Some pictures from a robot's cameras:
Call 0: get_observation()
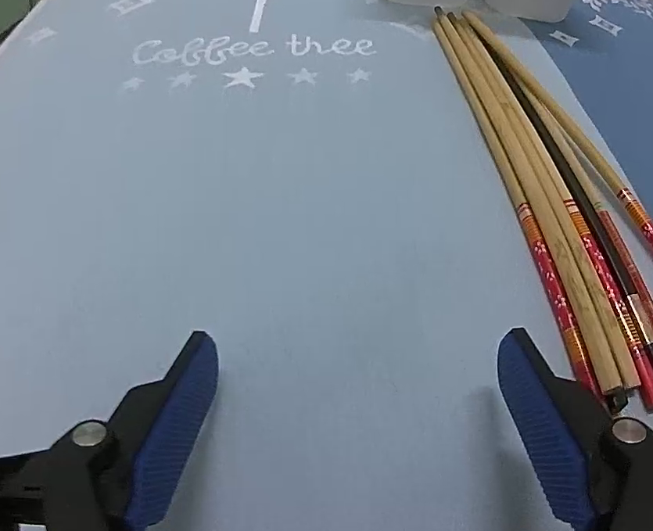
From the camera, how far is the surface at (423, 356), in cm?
14.1 cm
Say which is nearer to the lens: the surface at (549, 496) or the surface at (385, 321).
The surface at (549, 496)
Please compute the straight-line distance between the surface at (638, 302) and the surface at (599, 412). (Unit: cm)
9.0 cm
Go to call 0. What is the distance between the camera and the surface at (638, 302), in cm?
14.7 cm
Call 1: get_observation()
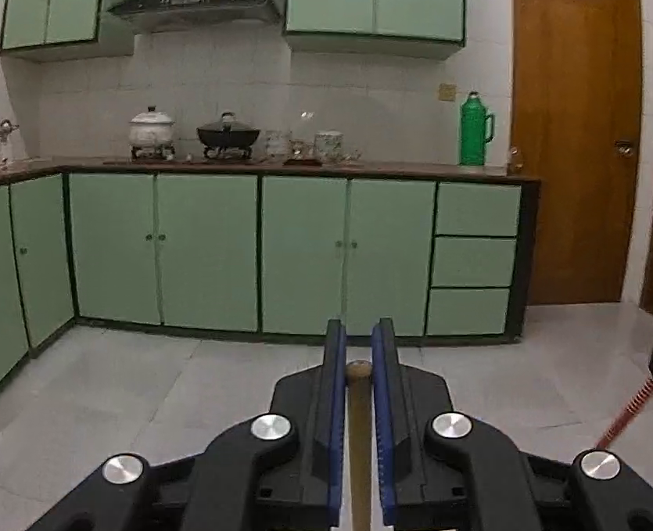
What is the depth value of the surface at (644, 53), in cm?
220.9 cm
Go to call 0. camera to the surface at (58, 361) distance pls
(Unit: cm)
13.4 cm
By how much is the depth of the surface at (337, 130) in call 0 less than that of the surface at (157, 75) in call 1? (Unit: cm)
214.7 cm
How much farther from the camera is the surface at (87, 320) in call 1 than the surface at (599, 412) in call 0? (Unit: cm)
213.2 cm
